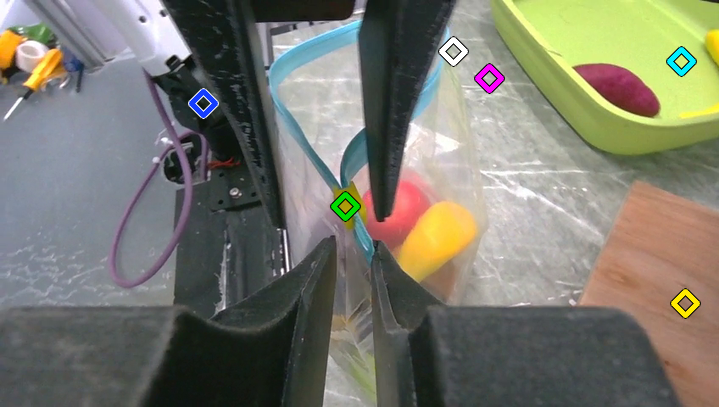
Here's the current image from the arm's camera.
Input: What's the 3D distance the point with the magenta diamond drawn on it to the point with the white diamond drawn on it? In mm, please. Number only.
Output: 75
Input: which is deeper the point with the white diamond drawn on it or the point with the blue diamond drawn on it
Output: point with the white diamond drawn on it
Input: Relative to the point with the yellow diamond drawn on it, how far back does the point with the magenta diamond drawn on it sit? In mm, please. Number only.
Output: 183
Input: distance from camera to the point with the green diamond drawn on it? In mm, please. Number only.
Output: 156
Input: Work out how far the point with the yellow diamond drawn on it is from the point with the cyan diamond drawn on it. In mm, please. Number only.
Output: 328
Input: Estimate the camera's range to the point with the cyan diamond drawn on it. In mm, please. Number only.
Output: 458
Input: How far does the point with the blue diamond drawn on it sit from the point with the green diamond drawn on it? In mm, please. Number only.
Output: 273
